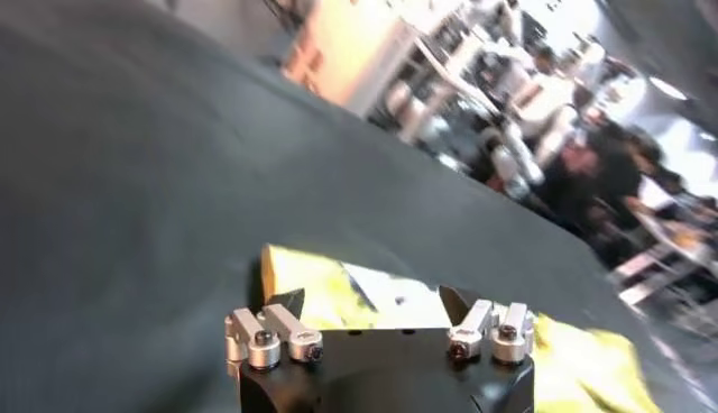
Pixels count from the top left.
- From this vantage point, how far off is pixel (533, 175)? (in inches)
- 79.9 in.
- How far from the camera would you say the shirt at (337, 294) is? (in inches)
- 11.8 in.
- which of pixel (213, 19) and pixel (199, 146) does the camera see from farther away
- Pixel (213, 19).
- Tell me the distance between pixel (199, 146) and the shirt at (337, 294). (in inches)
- 7.5 in.
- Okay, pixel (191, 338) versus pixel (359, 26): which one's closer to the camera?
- Pixel (191, 338).
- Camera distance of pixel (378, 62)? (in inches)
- 47.0 in.
